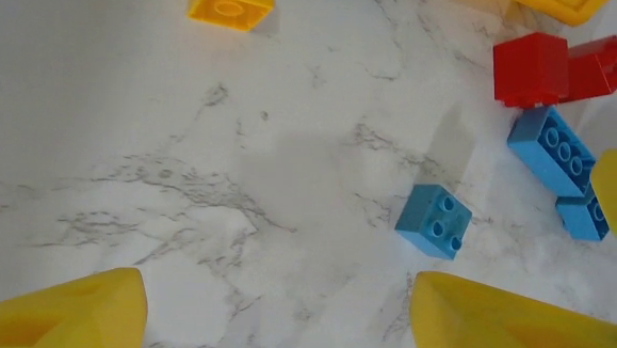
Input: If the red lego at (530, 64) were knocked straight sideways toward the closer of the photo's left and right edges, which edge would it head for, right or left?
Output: right
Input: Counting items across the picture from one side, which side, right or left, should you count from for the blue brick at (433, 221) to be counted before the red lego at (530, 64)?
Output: left
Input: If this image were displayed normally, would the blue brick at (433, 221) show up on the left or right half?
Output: right
